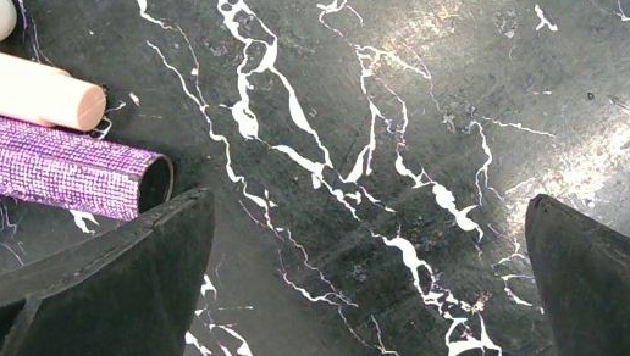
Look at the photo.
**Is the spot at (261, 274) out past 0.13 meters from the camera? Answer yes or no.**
Yes

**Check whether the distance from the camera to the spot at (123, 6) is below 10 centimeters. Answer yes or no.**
No

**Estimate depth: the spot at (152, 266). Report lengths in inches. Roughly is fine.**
5 inches

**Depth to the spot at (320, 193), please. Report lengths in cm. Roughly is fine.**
28 centimeters

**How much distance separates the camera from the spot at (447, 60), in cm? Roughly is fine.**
26 centimeters

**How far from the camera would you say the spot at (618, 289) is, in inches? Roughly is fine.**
4 inches

